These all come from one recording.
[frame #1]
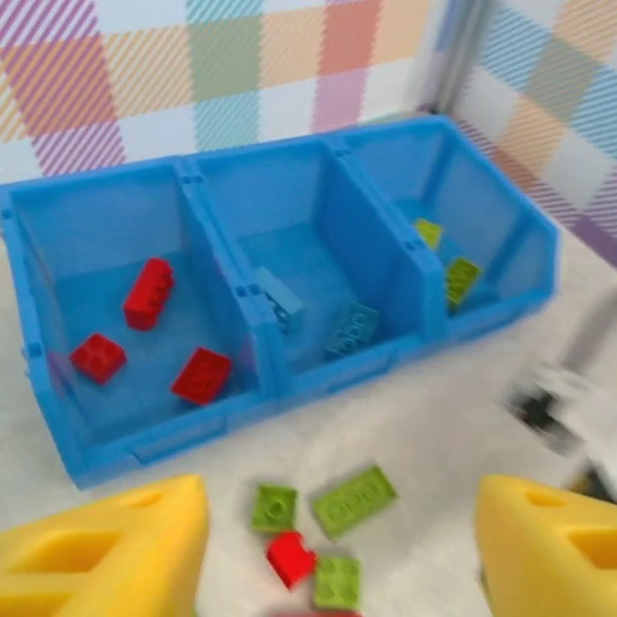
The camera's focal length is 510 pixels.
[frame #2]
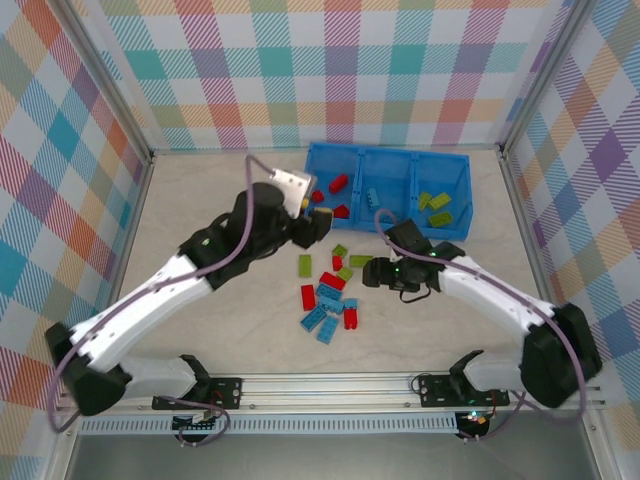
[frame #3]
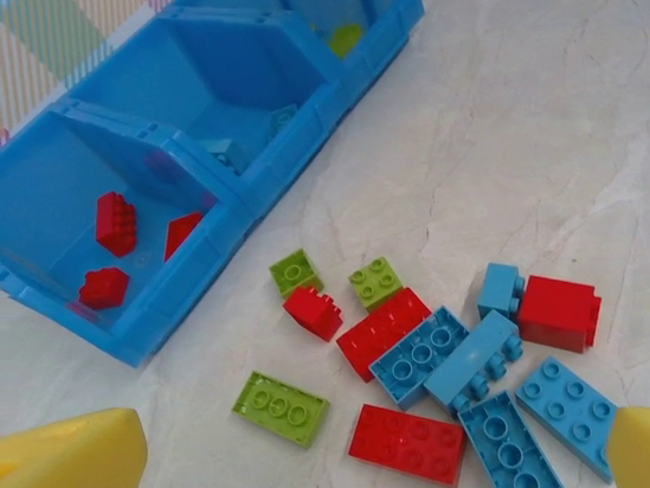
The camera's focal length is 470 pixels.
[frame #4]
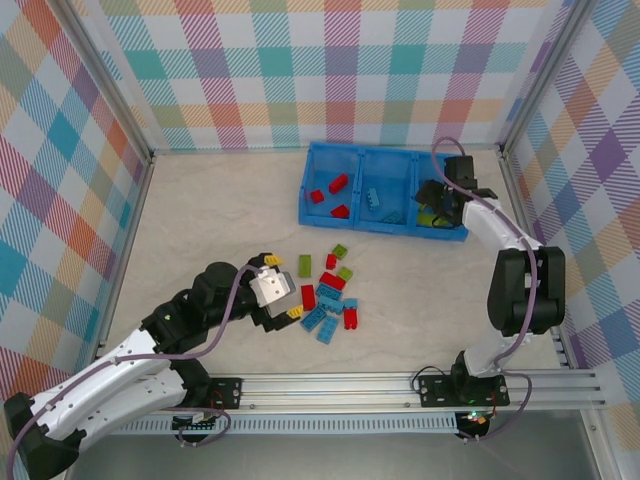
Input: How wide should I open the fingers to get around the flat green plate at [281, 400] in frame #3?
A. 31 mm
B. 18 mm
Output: A. 31 mm
